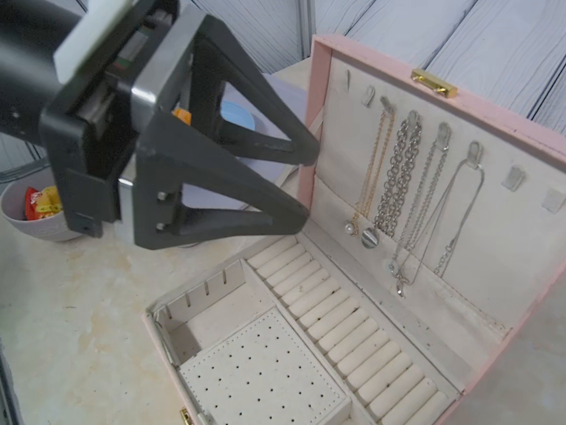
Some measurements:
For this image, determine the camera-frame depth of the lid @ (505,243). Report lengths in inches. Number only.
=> 8.3
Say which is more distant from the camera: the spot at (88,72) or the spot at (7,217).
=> spot at (7,217)
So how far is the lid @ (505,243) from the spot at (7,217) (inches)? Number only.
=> 21.2
